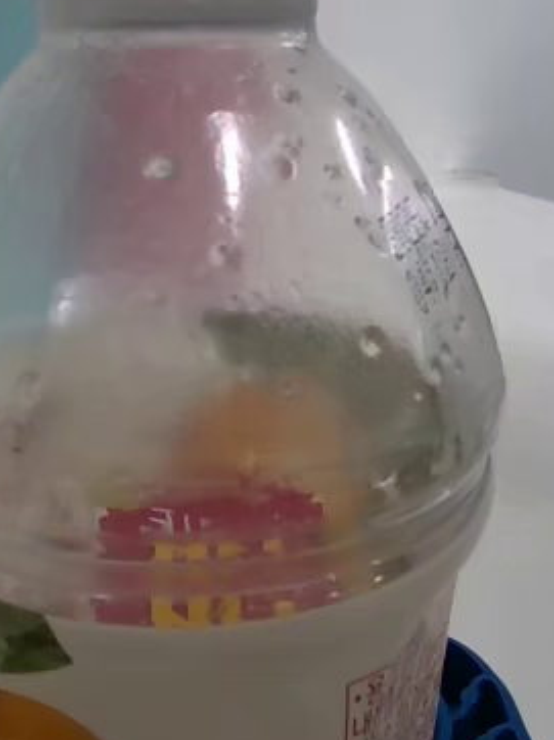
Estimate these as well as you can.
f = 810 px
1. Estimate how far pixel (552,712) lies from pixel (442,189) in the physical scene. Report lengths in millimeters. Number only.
790
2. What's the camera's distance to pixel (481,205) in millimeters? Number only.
931
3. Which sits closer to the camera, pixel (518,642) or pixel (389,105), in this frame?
pixel (518,642)
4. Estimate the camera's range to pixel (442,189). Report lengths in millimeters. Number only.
979
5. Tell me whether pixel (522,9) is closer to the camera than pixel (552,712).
No.
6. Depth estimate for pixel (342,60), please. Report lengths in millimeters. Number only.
793
